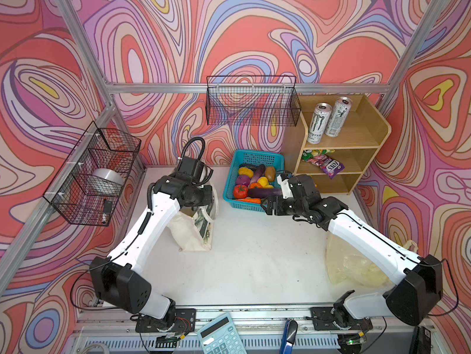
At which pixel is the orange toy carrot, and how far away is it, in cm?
(248, 199), 100.2 cm
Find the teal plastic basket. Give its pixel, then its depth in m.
(275, 159), 1.172 m
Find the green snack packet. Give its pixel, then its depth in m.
(307, 154), 0.972 m
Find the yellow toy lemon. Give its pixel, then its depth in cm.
(264, 181), 110.2 cm
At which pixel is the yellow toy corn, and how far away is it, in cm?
(243, 170), 115.7 cm
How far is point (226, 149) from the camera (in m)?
1.207
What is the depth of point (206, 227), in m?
0.884
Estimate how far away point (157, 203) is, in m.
0.503
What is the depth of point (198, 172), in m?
0.629
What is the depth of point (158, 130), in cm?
110.1
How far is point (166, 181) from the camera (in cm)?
54.4
